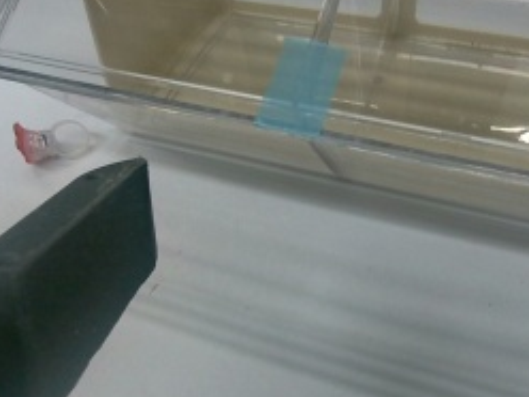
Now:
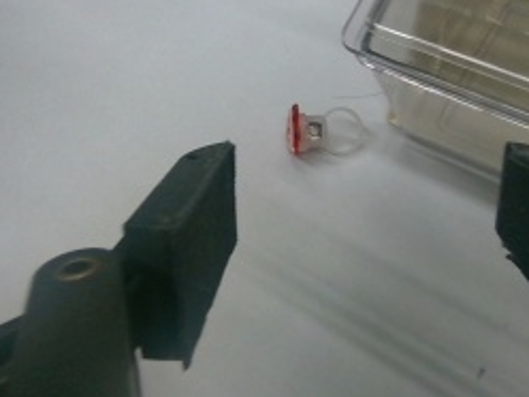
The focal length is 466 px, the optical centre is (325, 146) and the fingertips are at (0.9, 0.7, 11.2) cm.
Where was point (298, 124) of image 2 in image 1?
[22, 138]
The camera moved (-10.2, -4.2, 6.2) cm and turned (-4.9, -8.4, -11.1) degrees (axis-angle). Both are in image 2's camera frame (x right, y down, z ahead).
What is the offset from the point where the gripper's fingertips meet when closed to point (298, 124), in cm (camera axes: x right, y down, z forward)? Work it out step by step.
In image 1: (22, 138)
Lens distortion: small
Corrected for the turn = (22, 138) rotated by (4.9, 8.4, 11.1) degrees = (119, 52)
Shift in x = 119 - 298 = -179 px
Pixels from centre = 119 - 325 = -206 px
Depth = (focal length · move right - pixels from centre · move ahead) / shift = (466 · (-10.2) - (-206) · 6.2) / (-179) = (-4753.2 - (-1277.2)) / (-179) = -3476 / (-179) = 19.4 cm
Right of the camera = (x - centre x) · depth / focal length = (298 - 325) · 19.4 / 466 = -1.1 cm
Down from the camera = (y - centre y) · depth / focal length = (124 - 146) · 19.4 / 466 = -0.9 cm
Offset = (right, down, depth) - fingertips = (-1.1, -0.9, 19.4) - (0.9, 0.7, 11.2) = (-2.0, -1.6, 8.2) cm
Between the fingers? no
